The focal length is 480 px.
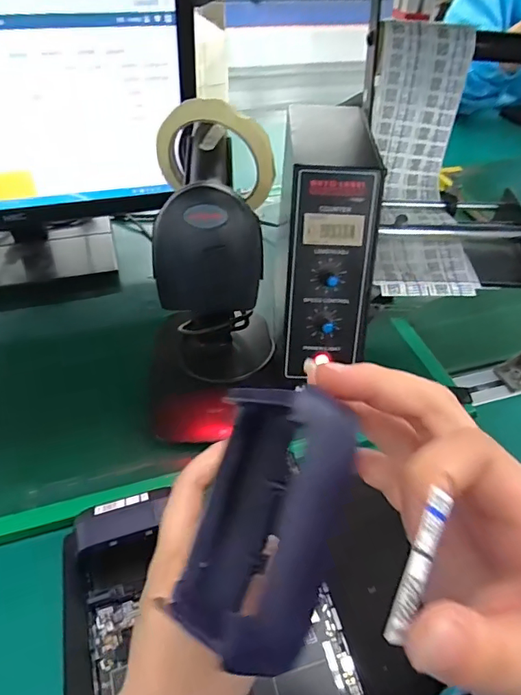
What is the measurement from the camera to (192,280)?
309 millimetres

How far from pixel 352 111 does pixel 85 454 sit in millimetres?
401

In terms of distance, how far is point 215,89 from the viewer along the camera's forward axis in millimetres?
1293

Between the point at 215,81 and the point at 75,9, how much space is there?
0.95 meters

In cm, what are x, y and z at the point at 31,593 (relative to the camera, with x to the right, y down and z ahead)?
(-18.4, 19.8, 38.5)

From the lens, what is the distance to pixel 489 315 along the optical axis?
0.68 metres

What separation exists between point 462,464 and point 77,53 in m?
0.50

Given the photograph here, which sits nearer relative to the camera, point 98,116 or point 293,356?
point 293,356

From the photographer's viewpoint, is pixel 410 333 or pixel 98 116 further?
pixel 410 333

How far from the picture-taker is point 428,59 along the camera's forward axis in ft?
1.38

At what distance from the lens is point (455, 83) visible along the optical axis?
0.43 metres

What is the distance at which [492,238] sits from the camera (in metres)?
0.43

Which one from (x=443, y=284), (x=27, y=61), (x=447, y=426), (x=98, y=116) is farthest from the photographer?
(x=98, y=116)

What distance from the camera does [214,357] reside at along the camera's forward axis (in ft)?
1.62

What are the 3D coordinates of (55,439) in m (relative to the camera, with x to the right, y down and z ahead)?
(-0.190, 0.085, 0.442)

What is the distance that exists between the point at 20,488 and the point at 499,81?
44.09 inches

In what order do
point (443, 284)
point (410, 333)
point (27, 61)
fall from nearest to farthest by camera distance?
point (443, 284) → point (27, 61) → point (410, 333)

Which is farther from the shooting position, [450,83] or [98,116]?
[98,116]

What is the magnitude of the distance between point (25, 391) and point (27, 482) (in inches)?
4.03

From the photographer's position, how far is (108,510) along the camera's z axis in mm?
356

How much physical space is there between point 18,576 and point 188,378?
217mm

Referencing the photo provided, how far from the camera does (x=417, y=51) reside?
419mm

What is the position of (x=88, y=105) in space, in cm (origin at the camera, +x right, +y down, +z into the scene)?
(-17.6, -24.7, 48.9)
